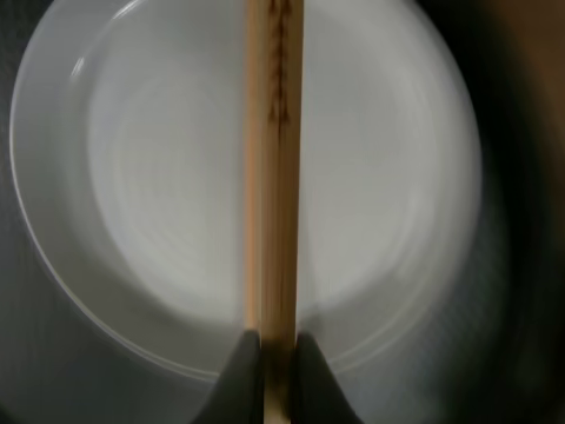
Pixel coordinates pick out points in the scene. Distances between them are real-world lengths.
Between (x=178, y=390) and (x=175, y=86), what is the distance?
0.535ft

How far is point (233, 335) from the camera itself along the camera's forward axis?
19.2 centimetres

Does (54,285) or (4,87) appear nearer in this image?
(4,87)

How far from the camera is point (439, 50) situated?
5.56 inches

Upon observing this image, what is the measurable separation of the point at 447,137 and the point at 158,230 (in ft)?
0.439

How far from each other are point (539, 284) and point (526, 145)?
5.8 centimetres

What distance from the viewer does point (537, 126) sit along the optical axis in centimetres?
15.2

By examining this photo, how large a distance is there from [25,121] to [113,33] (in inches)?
2.17

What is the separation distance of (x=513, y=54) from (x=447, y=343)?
12.9 cm

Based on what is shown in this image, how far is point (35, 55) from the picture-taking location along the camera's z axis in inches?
6.17

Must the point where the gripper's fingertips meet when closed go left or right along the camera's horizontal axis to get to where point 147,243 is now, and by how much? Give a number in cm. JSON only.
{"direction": "left", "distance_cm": 6.4}

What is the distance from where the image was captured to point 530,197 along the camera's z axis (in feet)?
0.512

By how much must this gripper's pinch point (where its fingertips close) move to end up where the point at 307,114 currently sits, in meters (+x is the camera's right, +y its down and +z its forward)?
(0.012, -0.074, 0.061)

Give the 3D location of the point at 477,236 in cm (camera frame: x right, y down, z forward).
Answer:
(8.4, 1.0, 16.5)

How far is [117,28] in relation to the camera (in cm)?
15.5

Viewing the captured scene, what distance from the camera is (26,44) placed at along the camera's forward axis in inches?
6.48

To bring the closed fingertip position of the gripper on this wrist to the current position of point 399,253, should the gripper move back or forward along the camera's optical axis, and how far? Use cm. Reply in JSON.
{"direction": "forward", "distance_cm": 7.3}

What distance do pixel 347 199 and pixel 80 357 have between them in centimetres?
17.6

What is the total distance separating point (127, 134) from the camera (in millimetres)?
170

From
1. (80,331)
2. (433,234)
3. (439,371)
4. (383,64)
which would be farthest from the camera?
(80,331)

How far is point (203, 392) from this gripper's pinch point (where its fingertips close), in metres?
0.141

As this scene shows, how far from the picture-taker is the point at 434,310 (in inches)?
7.03

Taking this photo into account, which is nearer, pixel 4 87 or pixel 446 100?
pixel 446 100

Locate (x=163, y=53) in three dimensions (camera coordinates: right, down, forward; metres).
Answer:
(-0.049, -0.065, 0.156)

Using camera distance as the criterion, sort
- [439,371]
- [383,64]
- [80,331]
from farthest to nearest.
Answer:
[80,331] → [439,371] → [383,64]

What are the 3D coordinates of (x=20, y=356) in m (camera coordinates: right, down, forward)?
(-0.154, 0.085, 0.220)
